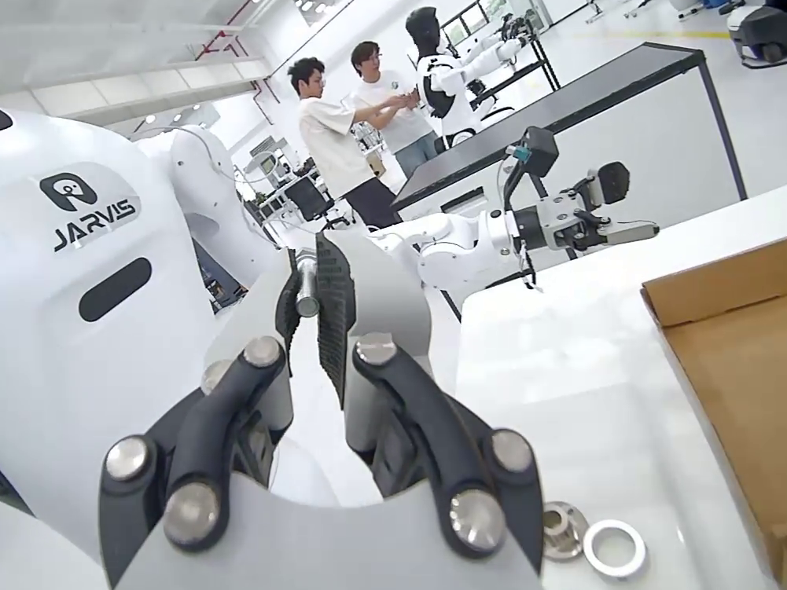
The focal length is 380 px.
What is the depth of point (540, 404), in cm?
48.9
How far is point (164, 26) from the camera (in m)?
5.042
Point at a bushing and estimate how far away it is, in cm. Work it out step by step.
Pixel: (557, 539)
Edges: (565, 502), (565, 561)
Apparent size = 561 - 502 = 59 px
Real size ~ 5.0 cm
Distance = focal length * real size / apparent size = 380 * 5.0 / 59 = 32.2 cm
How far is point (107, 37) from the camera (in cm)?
445.0
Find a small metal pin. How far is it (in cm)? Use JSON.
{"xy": [306, 284], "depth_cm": 12.1}
